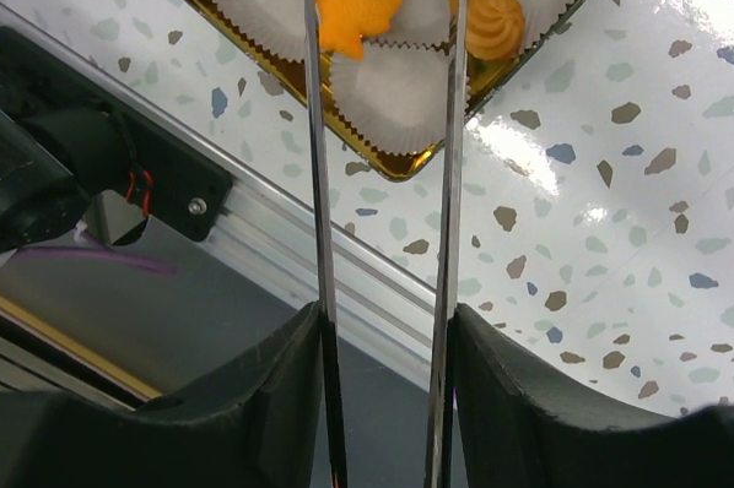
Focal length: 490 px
Suppose a fan blew on the orange swirl from the side that faces the centre of the picture. Which way would it get pushed, left or right?
=> right
From the camera's view, if the gripper moved a little leftward, would the space between it and the orange swirl get smaller or larger?
=> larger
